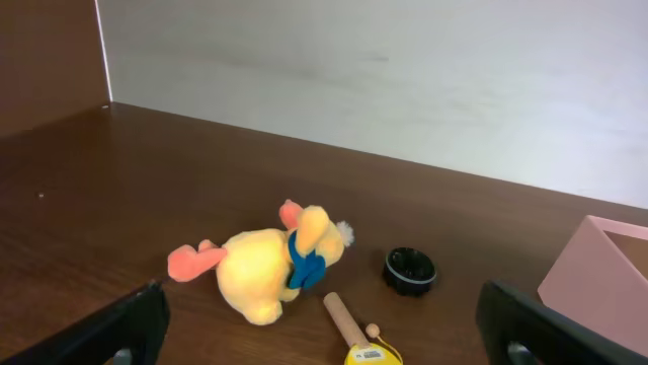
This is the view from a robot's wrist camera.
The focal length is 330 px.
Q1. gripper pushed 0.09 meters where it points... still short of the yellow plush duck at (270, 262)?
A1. Yes.

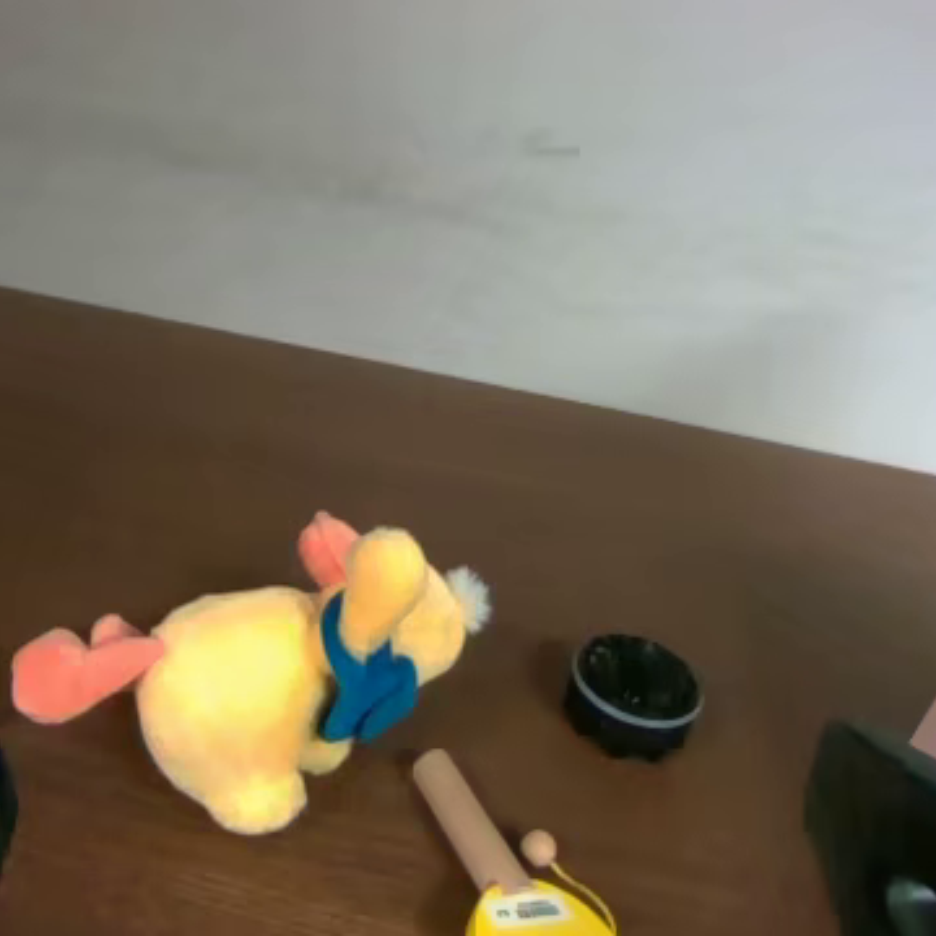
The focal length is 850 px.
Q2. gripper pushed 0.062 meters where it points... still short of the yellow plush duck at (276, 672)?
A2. Yes.

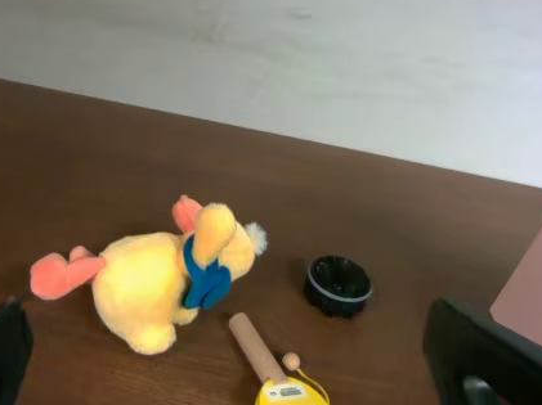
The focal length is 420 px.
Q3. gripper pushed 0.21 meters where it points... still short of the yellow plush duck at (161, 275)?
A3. No.

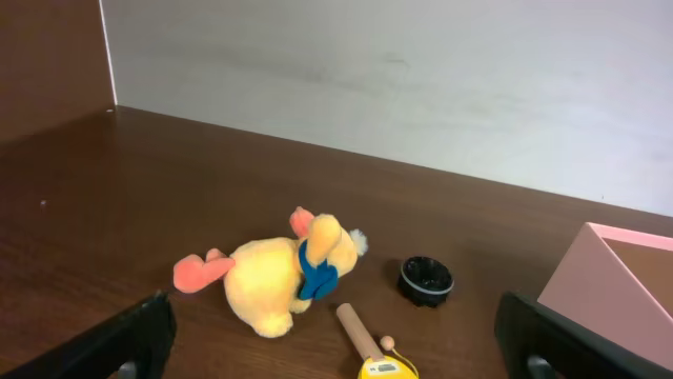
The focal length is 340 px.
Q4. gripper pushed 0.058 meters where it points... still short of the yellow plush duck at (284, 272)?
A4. Yes.

